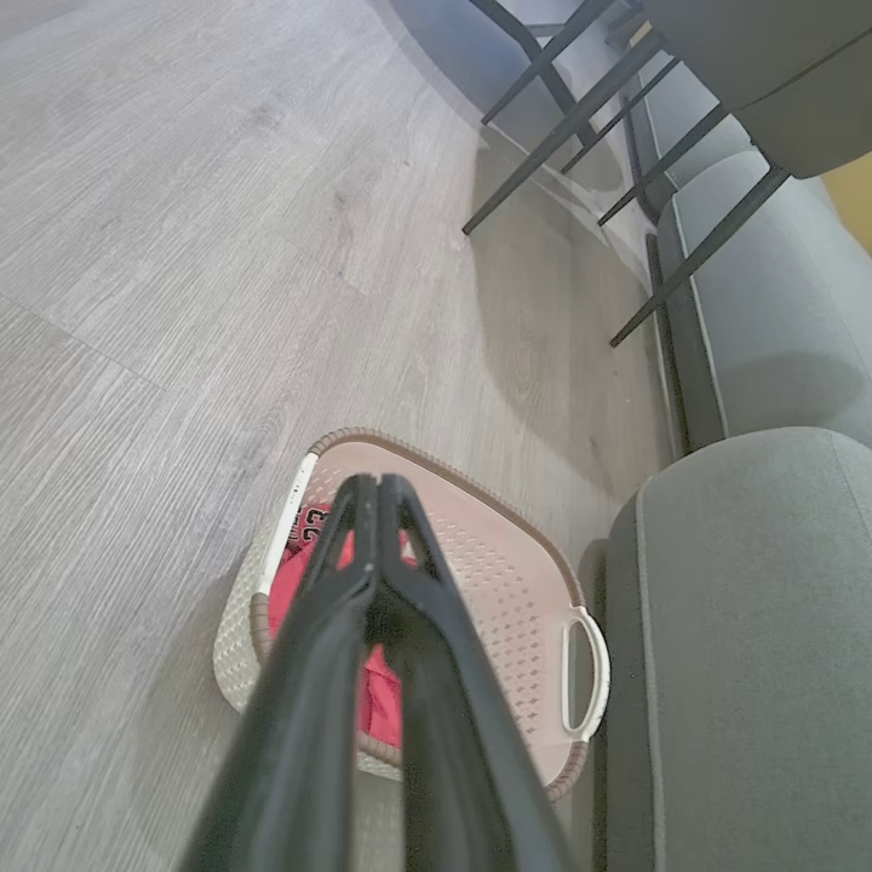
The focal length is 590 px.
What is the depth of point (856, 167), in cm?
189.1
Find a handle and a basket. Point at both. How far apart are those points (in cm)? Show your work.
Handle: pixel (580, 619), depth ~ 52.0 cm
Basket: pixel (516, 579), depth ~ 57.2 cm
Difference across the image ~ 5.1 cm
Depth difference = 57.2 - 52.0 = 5.2 cm
Straight-line distance = sqrt(difference across the image**2 + depth difference**2) = sqrt(5.1**2 + 5.2**2) = 7.3 cm
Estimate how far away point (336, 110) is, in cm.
101.9
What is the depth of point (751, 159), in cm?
147.0
